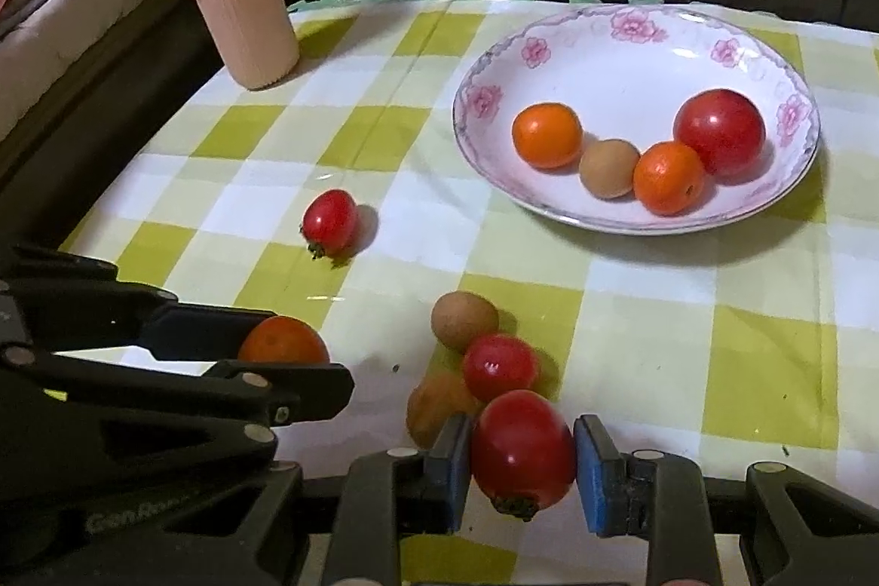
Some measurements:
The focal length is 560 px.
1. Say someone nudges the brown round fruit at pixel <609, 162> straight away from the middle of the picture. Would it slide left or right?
right
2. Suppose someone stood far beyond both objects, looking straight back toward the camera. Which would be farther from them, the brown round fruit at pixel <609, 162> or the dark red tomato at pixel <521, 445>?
the dark red tomato
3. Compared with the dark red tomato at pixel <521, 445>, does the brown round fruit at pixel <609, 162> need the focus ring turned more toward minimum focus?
no
